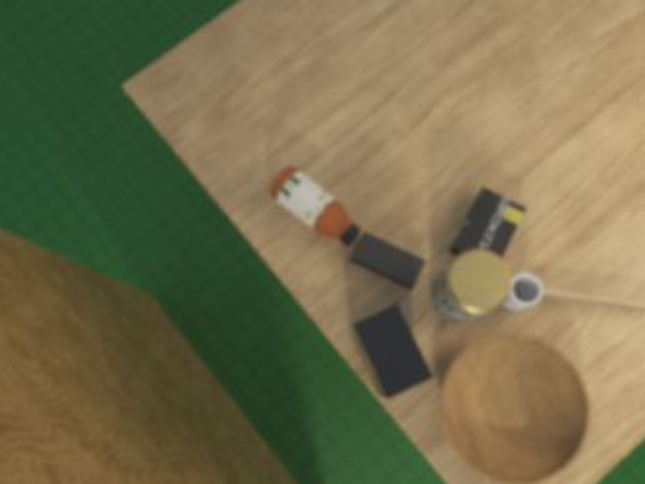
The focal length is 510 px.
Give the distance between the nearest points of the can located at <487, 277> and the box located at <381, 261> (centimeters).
2.2 centimetres.
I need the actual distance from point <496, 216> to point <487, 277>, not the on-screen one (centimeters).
13.6 centimetres.
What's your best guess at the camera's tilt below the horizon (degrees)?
75 degrees.
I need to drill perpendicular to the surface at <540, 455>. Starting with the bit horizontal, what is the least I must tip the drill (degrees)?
51 degrees.
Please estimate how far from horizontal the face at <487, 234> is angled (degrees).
0 degrees.
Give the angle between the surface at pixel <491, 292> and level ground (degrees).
1 degree.
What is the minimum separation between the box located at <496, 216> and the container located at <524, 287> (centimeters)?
2.0 centimetres.
